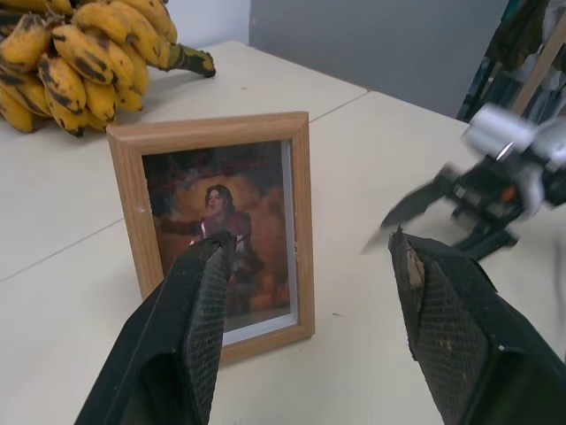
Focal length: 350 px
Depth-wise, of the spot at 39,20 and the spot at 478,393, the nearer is the spot at 478,393.
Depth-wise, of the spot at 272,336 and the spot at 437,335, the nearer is the spot at 437,335.
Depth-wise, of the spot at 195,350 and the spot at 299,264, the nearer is the spot at 195,350.
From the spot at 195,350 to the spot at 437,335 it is 2.0 inches.
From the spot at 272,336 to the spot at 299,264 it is 2.3 inches.
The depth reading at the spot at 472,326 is 2.4 inches.
